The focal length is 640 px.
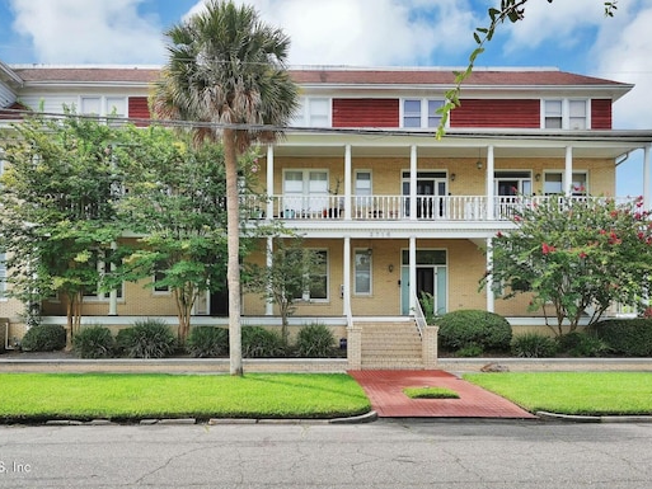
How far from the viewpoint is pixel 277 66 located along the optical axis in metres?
15.5

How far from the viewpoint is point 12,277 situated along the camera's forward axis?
65.3 ft

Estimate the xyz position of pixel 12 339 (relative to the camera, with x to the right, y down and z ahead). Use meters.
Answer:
(-10.51, 3.19, 21.31)

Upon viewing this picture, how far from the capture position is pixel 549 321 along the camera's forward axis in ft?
71.5

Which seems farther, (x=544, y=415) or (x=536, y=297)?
(x=536, y=297)

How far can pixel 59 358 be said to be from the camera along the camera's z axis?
18.1m

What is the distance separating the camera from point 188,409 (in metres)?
11.4

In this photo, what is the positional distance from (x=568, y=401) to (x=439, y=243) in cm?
1243

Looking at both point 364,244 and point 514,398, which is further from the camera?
point 364,244

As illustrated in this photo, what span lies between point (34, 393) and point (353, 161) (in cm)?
1496

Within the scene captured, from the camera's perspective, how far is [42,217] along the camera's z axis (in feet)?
60.7

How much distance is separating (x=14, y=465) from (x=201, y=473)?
8.02 ft

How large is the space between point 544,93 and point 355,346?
13.1 m

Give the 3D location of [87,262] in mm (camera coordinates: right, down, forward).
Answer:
(-7335, 546, 19588)

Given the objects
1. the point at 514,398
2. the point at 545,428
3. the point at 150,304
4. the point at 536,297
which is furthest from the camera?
the point at 150,304

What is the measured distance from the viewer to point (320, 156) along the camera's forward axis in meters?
24.5

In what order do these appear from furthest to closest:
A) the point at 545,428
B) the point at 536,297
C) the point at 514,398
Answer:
the point at 536,297 → the point at 514,398 → the point at 545,428

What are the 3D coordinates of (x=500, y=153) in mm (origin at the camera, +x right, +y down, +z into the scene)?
(6377, -3354, 23730)

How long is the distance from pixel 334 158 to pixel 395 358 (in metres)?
9.13

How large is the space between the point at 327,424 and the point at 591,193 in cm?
1750

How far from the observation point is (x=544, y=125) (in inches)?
966

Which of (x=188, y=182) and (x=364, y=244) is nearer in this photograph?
(x=188, y=182)

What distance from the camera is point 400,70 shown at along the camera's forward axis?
2700 cm
